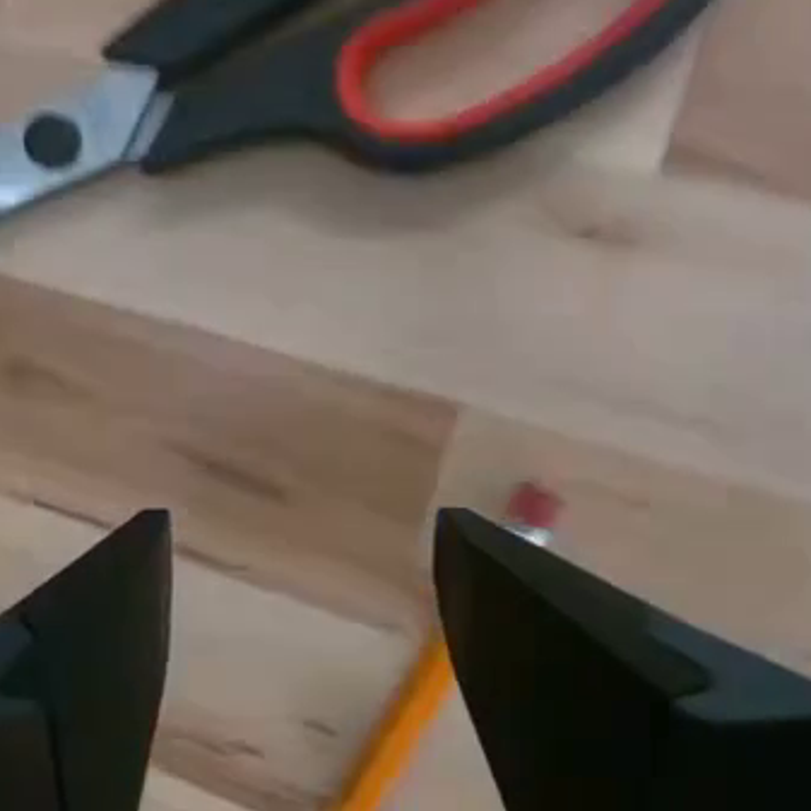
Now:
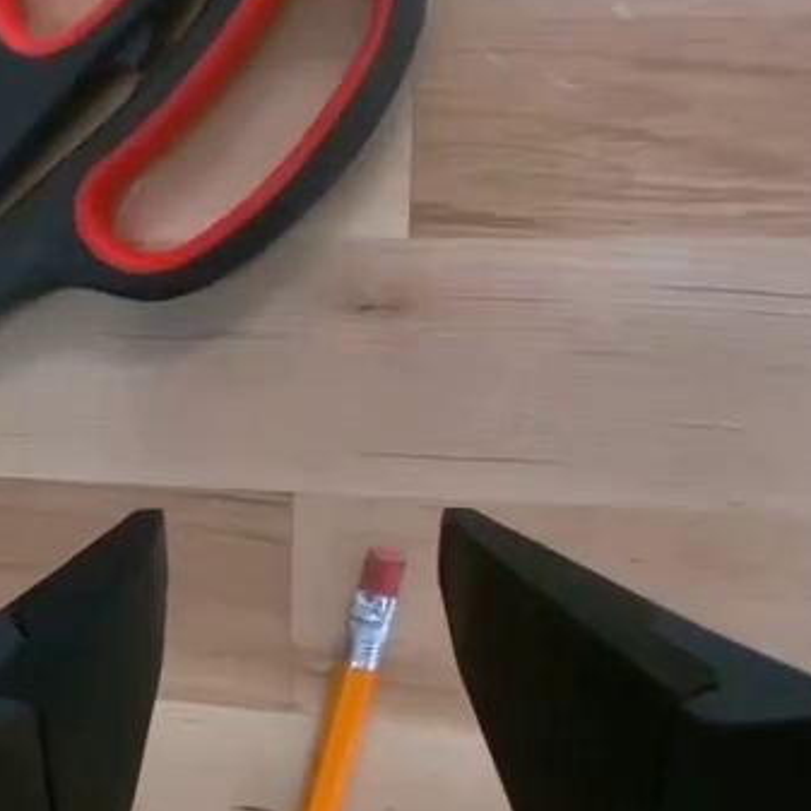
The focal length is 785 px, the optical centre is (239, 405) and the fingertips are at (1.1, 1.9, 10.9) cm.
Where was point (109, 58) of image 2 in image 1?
out of view
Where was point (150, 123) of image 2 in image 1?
out of view
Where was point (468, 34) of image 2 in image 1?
out of view
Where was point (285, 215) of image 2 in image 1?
[537, 118]
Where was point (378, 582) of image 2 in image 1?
[531, 514]
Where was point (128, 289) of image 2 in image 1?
[363, 155]
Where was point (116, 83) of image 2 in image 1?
out of view
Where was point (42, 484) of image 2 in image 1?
[199, 333]
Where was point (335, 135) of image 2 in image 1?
[612, 53]
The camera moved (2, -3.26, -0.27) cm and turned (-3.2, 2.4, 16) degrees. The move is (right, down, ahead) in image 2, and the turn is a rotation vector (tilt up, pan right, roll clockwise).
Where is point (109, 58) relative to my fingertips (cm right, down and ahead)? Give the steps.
Same point in image 1: out of view, so can't triangulate
Depth by eye ≈ 12.1 cm
Right of the camera = (x - centre x) · depth / focal length = (109 - 239) · 12.1 / 785 = -2.0 cm
Down from the camera = (y - centre y) · depth / focal length = (58 - 405) · 12.1 / 785 = -5.3 cm
From the fingertips = (right, down, depth) - fingertips = (-2.0, -5.3, 12.1) - (1.1, 1.9, 10.9) = (-3.1, -7.2, 1.2) cm
Between the fingers? no
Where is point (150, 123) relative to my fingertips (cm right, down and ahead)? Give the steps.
Same point in image 1: out of view, so can't triangulate
Depth by eye ≈ 12.1 cm
Right of the camera = (x - centre x) · depth / focal length = (150 - 239) · 12.1 / 785 = -1.4 cm
Down from the camera = (y - centre y) · depth / focal length = (123 - 405) · 12.1 / 785 = -4.3 cm
From the fingertips = (right, down, depth) - fingertips = (-1.4, -4.3, 12.1) - (1.1, 1.9, 10.9) = (-2.5, -6.2, 1.2) cm
Between the fingers? no
